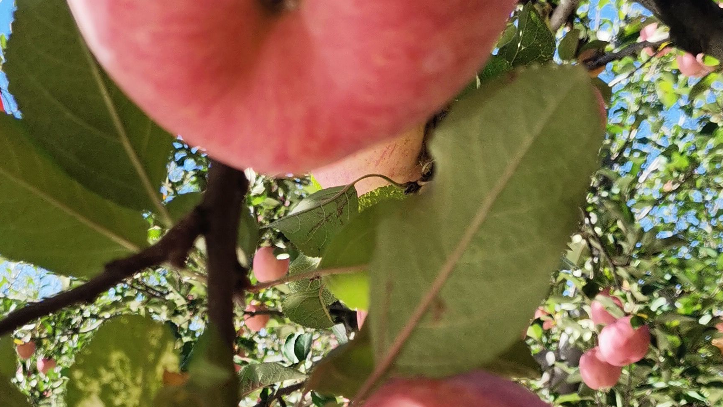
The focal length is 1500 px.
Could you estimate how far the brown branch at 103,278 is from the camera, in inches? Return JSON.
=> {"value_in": 10.7}
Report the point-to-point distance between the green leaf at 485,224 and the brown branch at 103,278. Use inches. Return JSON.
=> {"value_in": 2.8}
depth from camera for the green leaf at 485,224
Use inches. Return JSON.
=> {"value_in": 9.6}
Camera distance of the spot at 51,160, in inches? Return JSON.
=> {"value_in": 12.1}
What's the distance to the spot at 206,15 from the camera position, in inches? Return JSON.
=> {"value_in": 9.2}
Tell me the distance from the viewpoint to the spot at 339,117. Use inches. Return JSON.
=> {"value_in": 9.4}
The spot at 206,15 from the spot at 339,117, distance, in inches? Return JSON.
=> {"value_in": 1.0}
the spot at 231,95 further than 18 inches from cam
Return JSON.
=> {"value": false}
